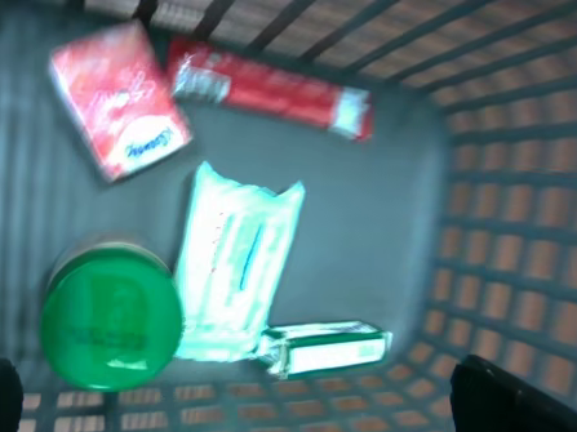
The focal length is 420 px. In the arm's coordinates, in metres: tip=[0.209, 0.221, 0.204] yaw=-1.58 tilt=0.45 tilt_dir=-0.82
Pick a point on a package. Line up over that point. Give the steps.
Package: at (242, 223)
Going straight down, the gripper lands at: (160, 272)
Gap right in the picture ≈ 0.059 m
Gap up in the picture ≈ 0.015 m
Picture right, in the arm's axes = (cos(yaw), sin(yaw)) = (cos(-1.58), sin(-1.58)) = (-0.009, -1.000)
Picture up, in the arm's axes = (-sin(yaw), cos(yaw)) = (1.000, -0.009)
Move = gap right × picture right + gap up × picture up = 0.059 × (-0.009, -1.000) + 0.015 × (1.000, -0.009) = (0.014, -0.059) m
Goal = tip + move = (0.209, 0.221) + (0.014, -0.059) = (0.223, 0.162) m
Distance to move = √(0.014² + (-0.059)²) = 0.061 m
Lined up before moving (within 0.02 m)? 0.061 ≥ 0.02, so no
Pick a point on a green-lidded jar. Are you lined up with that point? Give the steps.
Green-lidded jar: at (112, 310)
Going straight down, the gripper lands at: (160, 272)
Gap right in the picture ≈ -0.023 m
Gap up in the picture ≈ -0.015 m
Picture right, in the arm's axes = (cos(yaw), sin(yaw)) = (cos(-1.58), sin(-1.58)) = (-0.009, -1.000)
Picture up, in the arm's axes = (-sin(yaw), cos(yaw)) = (1.000, -0.009)
Move = gap right × picture right + gap up × picture up = -0.023 × (-0.009, -1.000) + (-0.015) × (1.000, -0.009) = (-0.015, 0.023) m
Goal = tip + move = (0.209, 0.221) + (-0.015, 0.023) = (0.194, 0.244) m
Distance to move = √((-0.015)² + 0.023²) = 0.027 m
Lined up (within 0.02 m)? 0.027 ≥ 0.02, so no
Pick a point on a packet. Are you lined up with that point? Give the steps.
Packet: at (213, 76)
Going straight down, the gripper lands at: (160, 272)
Gap right in the picture ≈ 0.046 m
Gap up in the picture ≈ 0.105 m
Picture right, in the arm's axes = (cos(yaw), sin(yaw)) = (cos(-1.58), sin(-1.58)) = (-0.009, -1.000)
Picture up, in the arm's axes = (-sin(yaw), cos(yaw)) = (1.000, -0.009)
Move = gap right × picture right + gap up × picture up = 0.046 × (-0.009, -1.000) + 0.105 × (1.000, -0.009) = (0.105, -0.047) m
Goal = tip + move = (0.209, 0.221) + (0.105, -0.047) = (0.314, 0.174) m
Distance to move = √(0.105² + (-0.047)²) = 0.115 m
Lined up (within 0.02 m)? 0.115 ≥ 0.02, so no
